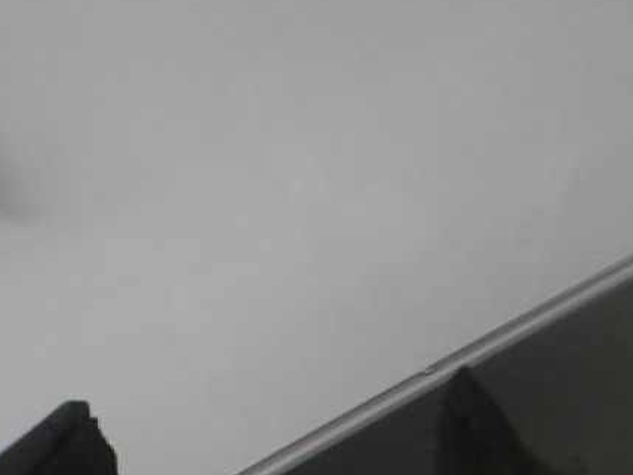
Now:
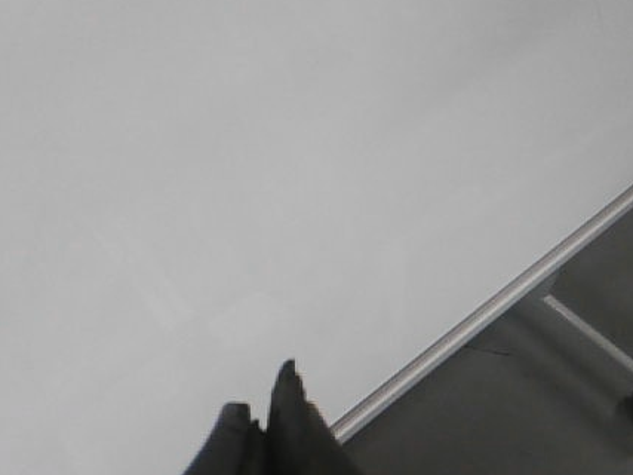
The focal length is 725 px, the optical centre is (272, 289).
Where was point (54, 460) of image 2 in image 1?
[199, 333]
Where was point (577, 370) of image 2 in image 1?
out of view
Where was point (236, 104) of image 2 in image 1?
out of view
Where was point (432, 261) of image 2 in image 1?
[628, 178]
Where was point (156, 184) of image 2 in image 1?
[347, 50]
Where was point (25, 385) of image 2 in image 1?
[182, 253]
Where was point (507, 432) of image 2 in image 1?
[624, 370]
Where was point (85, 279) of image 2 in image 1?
[256, 149]
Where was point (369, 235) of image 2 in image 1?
[567, 138]
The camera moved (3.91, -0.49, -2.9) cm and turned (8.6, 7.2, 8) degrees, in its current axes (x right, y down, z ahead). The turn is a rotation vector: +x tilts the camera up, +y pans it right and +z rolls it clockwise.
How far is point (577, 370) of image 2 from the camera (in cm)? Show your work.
Match in image 1: out of view, so can't triangulate
Depth by eye ≈ 129.6 cm
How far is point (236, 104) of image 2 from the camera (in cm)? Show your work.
Match in image 1: out of view, so can't triangulate
Depth by eye ≈ 38.3 cm
